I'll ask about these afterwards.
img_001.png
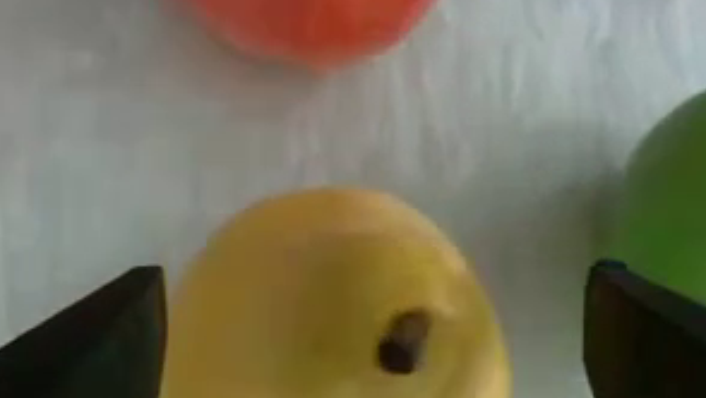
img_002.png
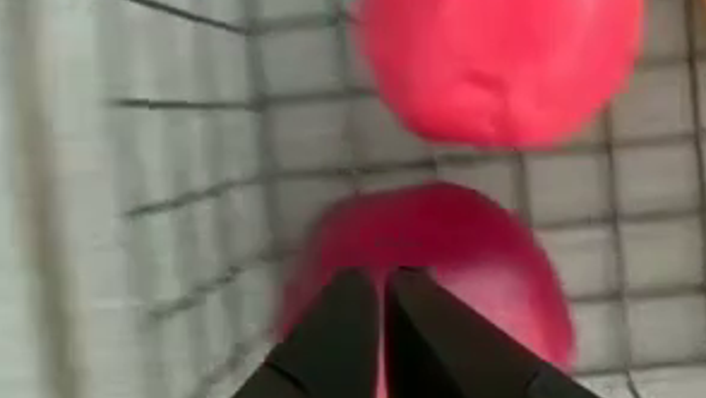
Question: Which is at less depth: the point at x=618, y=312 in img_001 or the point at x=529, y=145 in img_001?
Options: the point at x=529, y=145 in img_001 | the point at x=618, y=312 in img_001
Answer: the point at x=618, y=312 in img_001

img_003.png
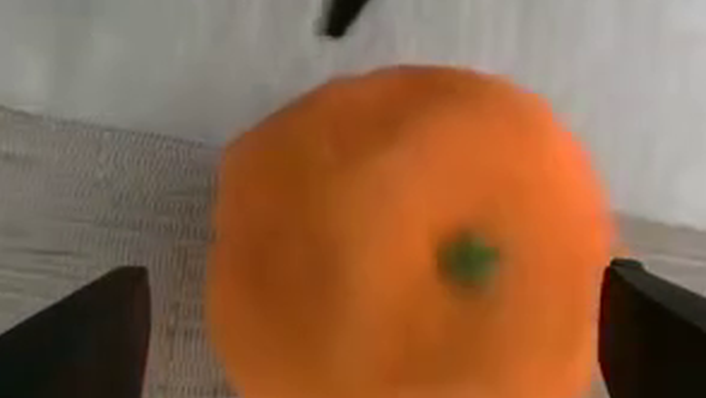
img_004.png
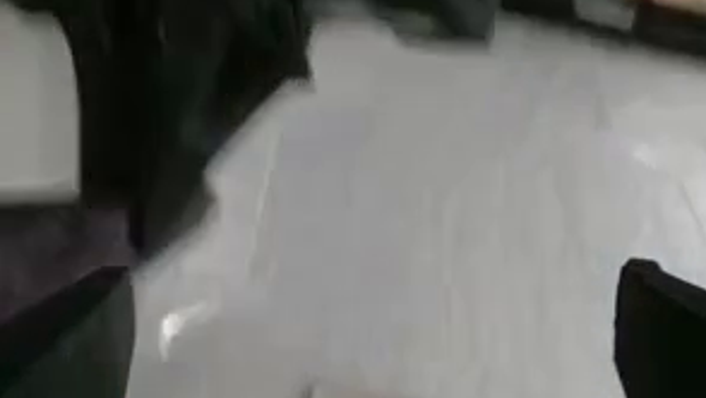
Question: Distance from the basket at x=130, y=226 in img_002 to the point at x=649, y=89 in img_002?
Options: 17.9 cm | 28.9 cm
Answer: 17.9 cm

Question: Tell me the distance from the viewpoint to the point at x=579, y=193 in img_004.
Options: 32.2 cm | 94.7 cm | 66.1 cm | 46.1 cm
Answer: 46.1 cm

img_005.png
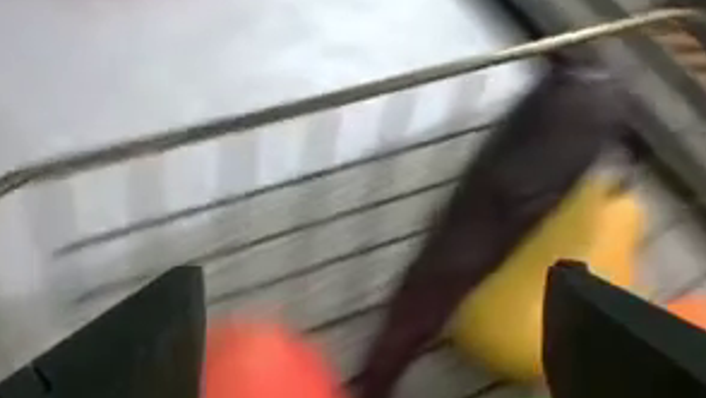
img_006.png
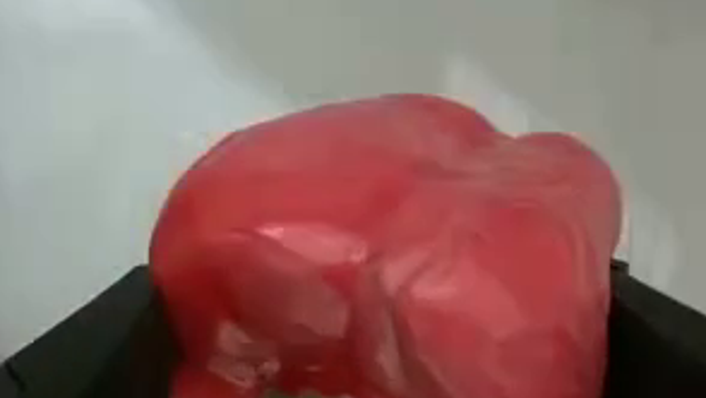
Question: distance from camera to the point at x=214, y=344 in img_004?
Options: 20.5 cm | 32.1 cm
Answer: 32.1 cm

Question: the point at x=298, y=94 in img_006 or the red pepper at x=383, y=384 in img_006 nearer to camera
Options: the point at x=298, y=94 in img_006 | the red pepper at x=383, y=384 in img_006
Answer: the red pepper at x=383, y=384 in img_006

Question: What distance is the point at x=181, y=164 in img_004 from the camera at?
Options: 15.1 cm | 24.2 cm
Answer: 24.2 cm

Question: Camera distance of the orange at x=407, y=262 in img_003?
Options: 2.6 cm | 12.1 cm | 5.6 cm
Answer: 12.1 cm

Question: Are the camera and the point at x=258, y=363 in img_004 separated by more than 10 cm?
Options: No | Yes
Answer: Yes

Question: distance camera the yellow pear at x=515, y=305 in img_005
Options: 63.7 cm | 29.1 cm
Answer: 29.1 cm

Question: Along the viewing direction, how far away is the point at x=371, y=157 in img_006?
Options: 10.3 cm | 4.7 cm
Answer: 10.3 cm

